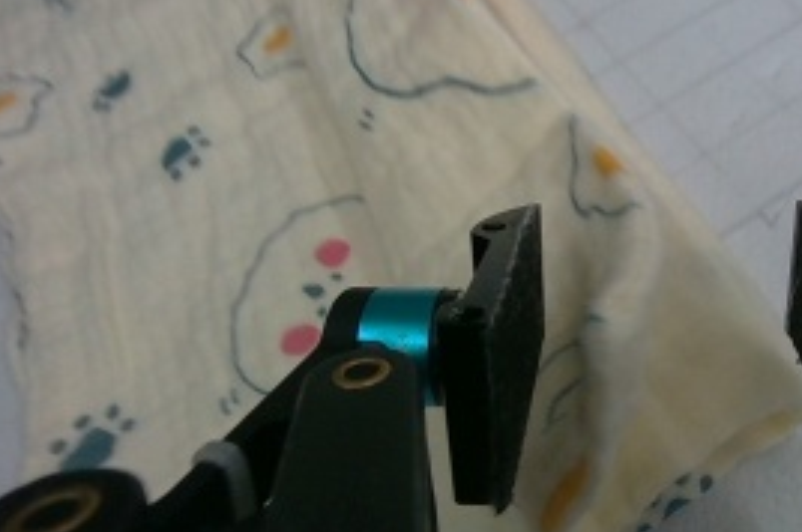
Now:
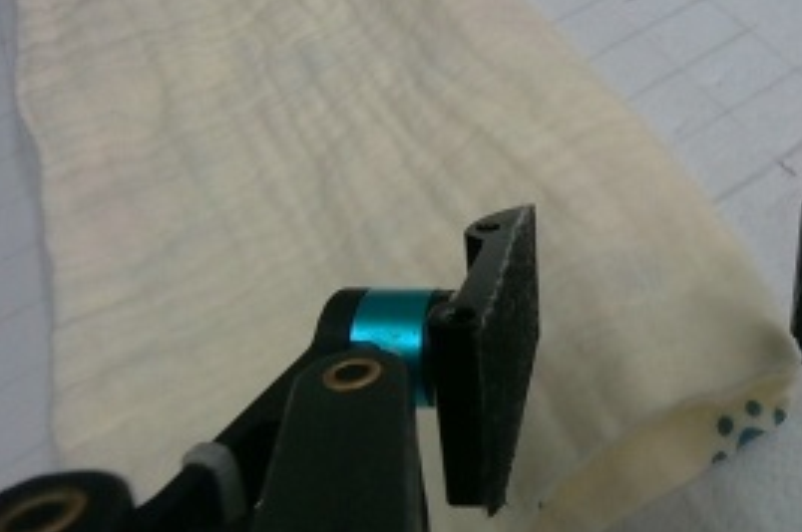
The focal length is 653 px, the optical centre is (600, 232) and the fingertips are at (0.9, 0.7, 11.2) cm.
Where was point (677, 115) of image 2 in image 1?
[734, 108]
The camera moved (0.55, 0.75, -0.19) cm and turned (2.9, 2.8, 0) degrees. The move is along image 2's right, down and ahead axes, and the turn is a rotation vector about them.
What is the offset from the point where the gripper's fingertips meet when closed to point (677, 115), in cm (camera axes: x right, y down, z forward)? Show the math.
Same point in image 1: (734, 108)
Lens distortion: small
Corrected for the turn = (734, 108) rotated by (-2.9, -2.8, 0) degrees = (700, 143)
Parallax in y = 143 - 115 = 28 px
Pixels from centre = 143 - 232 = -89 px
Depth = (focal length * move down - pixels from centre * move ahead) / parallax = (653 * 0.75 - (-89) * (-0.19)) / 28 = (489.75 - 16.91) / 28 = 472.84 / 28 = 16.9 cm
Right of the camera = (x - centre x) * depth / focal length = (677 - 600) * 16.9 / 653 = 2.0 cm
Down from the camera = (y - centre y) * depth / focal length = (115 - 232) * 16.9 / 653 = -3.0 cm
From the fingertips = (right, down, depth) - fingertips = (2.0, -3.0, 16.9) - (0.9, 0.7, 11.2) = (1.1, -3.7, 5.7) cm
Is that point where the fingertips would close? no
